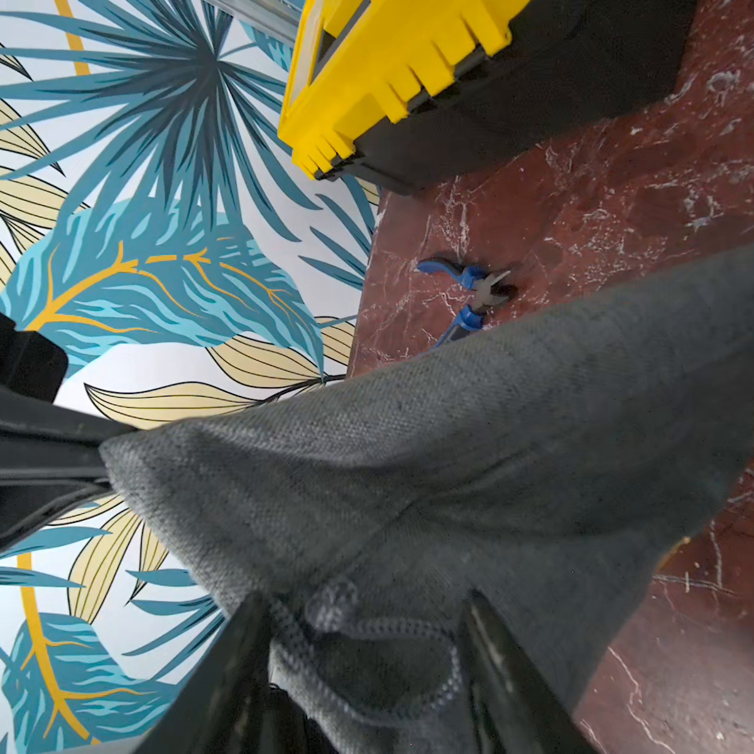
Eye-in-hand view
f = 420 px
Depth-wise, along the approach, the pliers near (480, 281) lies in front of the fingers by 12.2in.
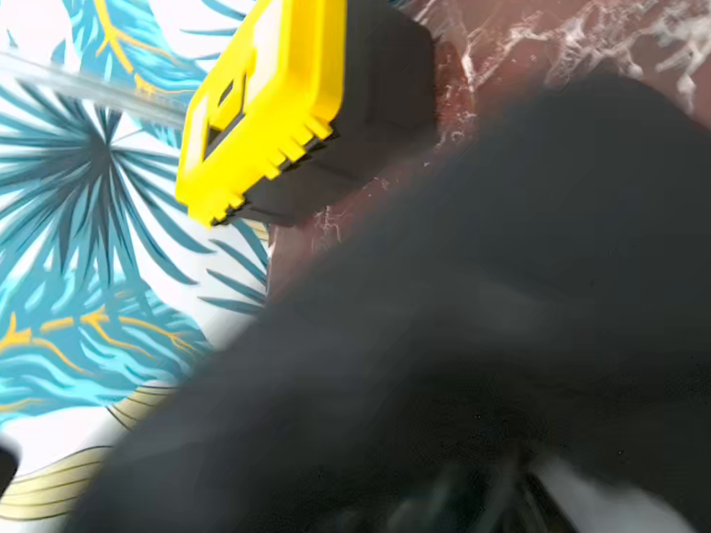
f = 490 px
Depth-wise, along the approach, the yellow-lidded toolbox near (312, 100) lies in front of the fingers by 13.9in.
